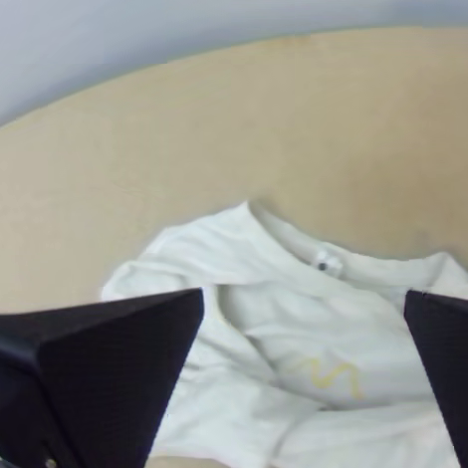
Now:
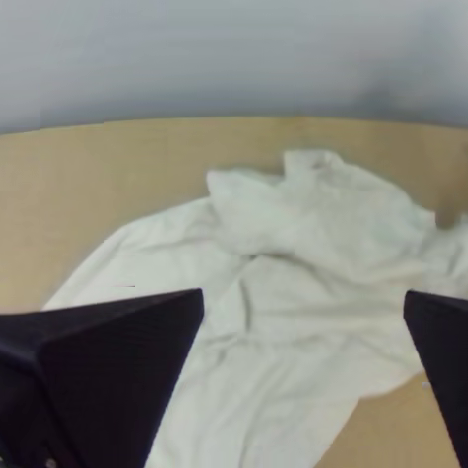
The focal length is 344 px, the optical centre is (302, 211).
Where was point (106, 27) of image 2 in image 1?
out of view
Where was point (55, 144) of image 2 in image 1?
[61, 118]
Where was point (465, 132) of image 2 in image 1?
out of view
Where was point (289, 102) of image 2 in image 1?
[291, 31]
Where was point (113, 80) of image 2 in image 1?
[105, 44]
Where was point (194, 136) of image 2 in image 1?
[193, 76]
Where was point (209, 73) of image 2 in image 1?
[197, 14]
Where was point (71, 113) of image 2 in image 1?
[75, 89]
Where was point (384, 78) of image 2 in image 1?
out of view
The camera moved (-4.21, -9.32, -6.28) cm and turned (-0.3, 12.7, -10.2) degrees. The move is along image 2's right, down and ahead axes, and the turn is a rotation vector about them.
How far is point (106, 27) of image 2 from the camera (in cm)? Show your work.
Same point in image 1: out of view, so can't triangulate
Estimated depth ≈ 26.3 cm
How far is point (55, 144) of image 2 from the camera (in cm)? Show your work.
Same point in image 1: (61, 118)
Lens distortion: too large to triangulate
Estimated depth ≈ 32.7 cm
